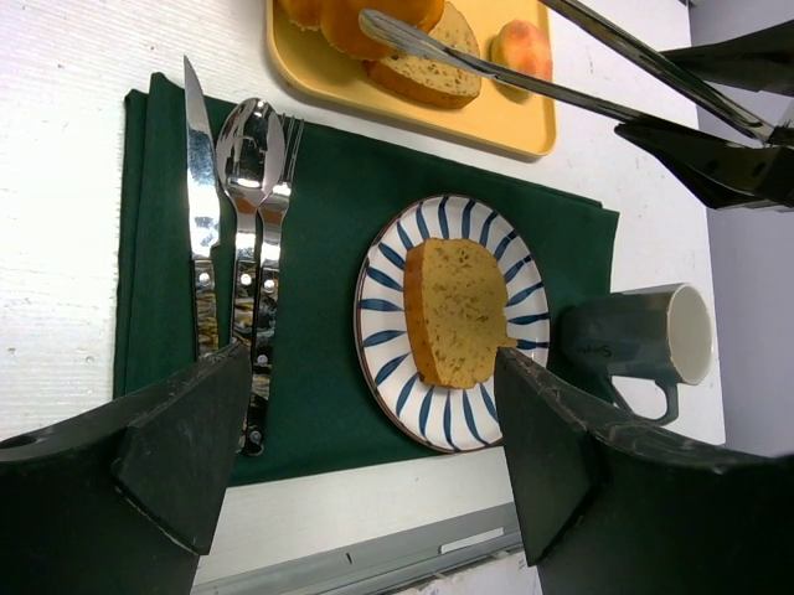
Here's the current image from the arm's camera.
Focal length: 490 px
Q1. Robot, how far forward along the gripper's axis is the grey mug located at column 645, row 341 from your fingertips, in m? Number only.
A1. 0.143

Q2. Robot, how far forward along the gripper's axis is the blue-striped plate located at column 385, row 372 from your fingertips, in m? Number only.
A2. 0.100

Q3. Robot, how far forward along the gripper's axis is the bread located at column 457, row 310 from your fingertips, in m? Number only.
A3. 0.143

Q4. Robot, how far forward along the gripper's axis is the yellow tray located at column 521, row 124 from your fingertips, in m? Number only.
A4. 0.360

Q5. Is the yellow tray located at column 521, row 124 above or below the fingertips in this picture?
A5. above

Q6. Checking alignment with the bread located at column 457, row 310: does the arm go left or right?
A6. right

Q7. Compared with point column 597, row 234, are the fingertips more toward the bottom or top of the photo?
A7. bottom

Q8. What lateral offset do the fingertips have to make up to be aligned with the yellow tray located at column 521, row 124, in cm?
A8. 13.6 to the right

